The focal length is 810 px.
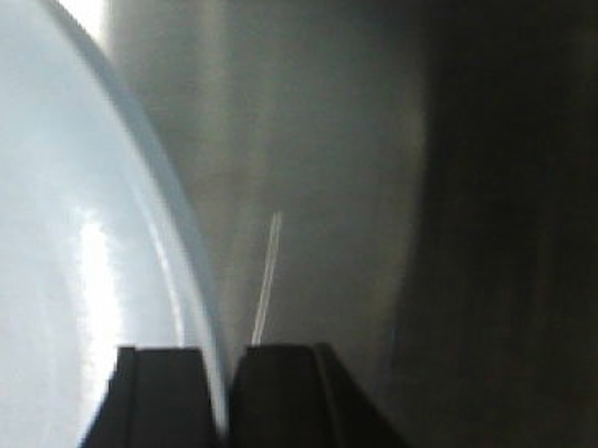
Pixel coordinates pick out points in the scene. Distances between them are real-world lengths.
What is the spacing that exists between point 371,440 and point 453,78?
0.133 m

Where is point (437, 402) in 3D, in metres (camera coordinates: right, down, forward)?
(0.036, 0.047, 0.223)

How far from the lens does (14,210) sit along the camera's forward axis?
0.495 ft

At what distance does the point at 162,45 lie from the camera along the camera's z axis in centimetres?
22.2

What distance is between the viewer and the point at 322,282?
0.223 metres

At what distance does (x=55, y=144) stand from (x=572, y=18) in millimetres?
127

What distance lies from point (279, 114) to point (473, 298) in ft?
0.226

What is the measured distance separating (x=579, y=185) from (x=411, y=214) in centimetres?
4.0

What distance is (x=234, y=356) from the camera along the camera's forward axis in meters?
0.240

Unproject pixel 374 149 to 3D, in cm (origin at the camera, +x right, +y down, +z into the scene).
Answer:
(2.0, -2.0, 21.3)

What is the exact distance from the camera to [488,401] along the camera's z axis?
0.219 meters

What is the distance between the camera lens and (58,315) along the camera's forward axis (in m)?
0.155

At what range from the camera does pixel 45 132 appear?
0.446ft

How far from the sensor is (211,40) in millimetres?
217

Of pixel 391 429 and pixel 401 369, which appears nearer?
pixel 391 429

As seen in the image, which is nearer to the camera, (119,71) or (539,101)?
(539,101)

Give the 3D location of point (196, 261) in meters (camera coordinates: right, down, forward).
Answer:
(-0.017, 0.006, 0.136)

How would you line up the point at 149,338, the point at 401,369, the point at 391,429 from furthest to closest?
the point at 401,369
the point at 149,338
the point at 391,429

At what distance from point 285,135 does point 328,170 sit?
0.015 m

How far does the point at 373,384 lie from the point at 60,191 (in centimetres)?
11.6

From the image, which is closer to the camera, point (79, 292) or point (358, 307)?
point (79, 292)

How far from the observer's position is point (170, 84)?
0.222 metres

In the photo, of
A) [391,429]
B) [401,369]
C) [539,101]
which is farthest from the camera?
[401,369]
